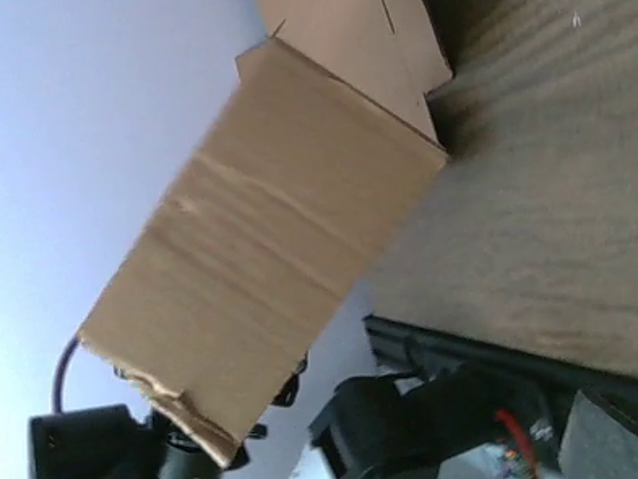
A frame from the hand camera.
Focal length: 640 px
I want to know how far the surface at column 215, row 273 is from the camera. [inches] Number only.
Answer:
6.2
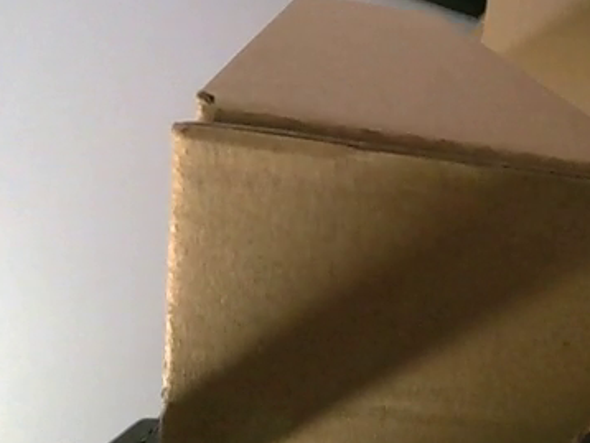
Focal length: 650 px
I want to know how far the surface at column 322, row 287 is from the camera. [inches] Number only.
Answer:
2.7
